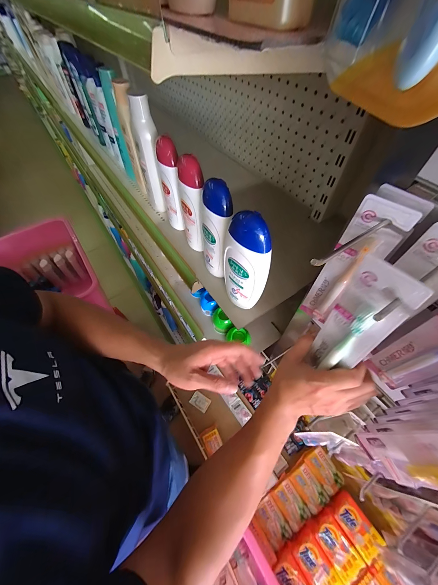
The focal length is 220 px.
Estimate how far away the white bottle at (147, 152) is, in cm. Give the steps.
Edge pixels: (135, 92), (164, 212)
True size ≈ 25.6 cm
Apparent size = √((164 - 135)² + (212 - 92)²) = 123 px
Distance = focal length · true size / apparent size = 220 · 25.6 / 123 = 45.8 cm
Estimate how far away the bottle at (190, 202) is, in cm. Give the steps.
Edge pixels: (189, 154), (195, 251)
True size ≈ 17.1 cm
Apparent size = √((195 - 189)² + (251 - 154)²) = 97 px
Distance = focal length · true size / apparent size = 220 · 17.1 / 97 = 38.8 cm
